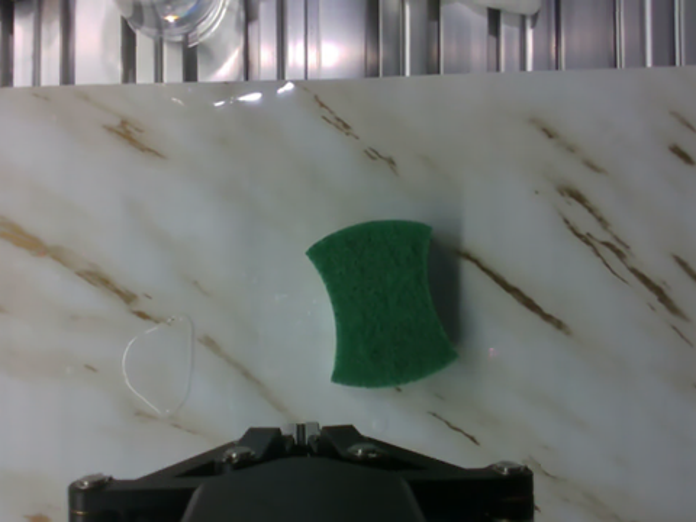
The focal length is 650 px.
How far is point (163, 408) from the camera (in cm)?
42.3
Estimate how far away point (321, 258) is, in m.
0.40
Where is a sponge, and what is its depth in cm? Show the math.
Position in the image: (369, 258)
Endpoints: (366, 224), (397, 385)
Span in the image = sqrt((397 - 366)^2 + (385 - 224)^2) = 164 px
Actual span: about 9.9 cm
Distance from the camera = focal length * actual span / span in the image = 650 * 9.9 / 164 = 39.2 cm
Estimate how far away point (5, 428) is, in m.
0.42
